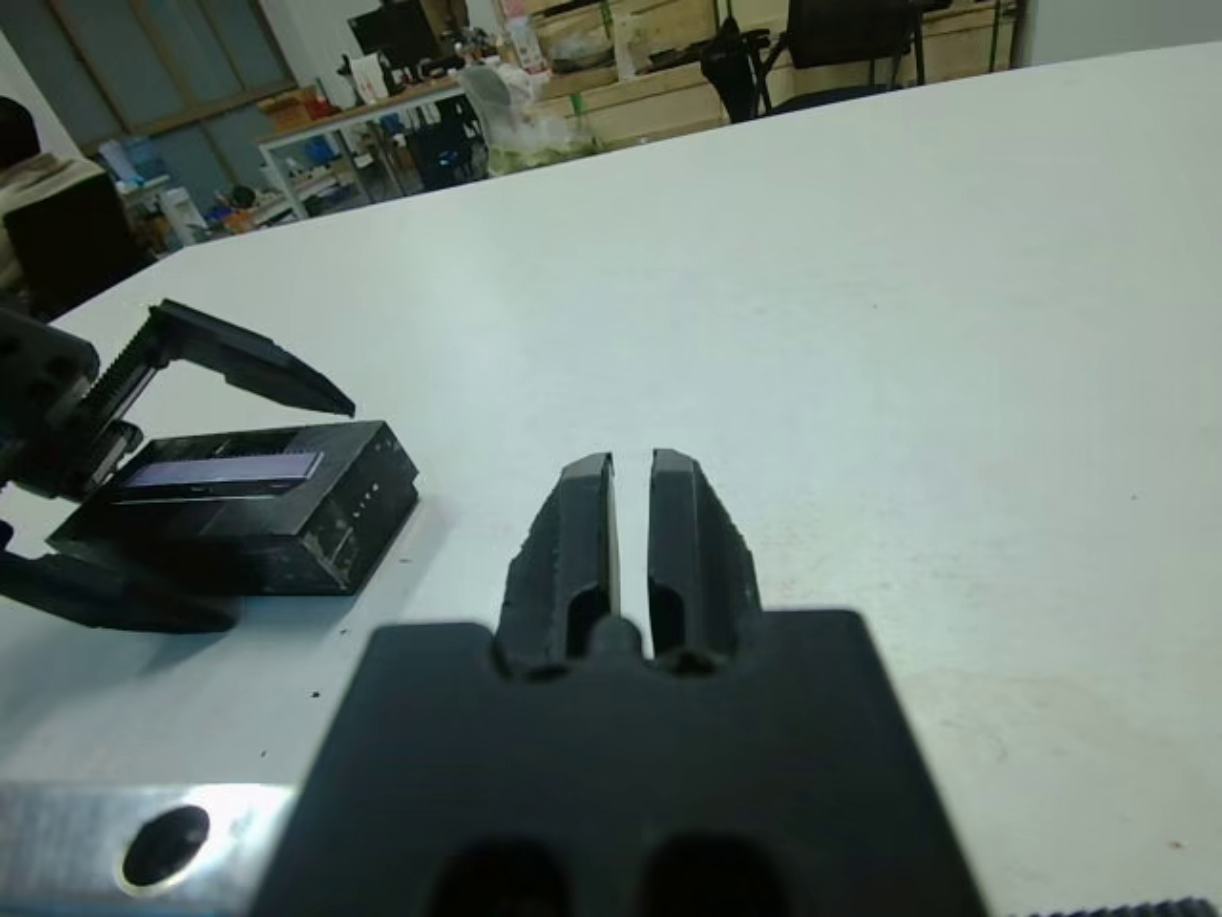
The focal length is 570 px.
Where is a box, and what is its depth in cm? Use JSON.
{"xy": [287, 526], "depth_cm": 16.7}
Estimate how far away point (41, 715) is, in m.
0.175
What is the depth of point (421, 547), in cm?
19.4
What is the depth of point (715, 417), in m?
0.211
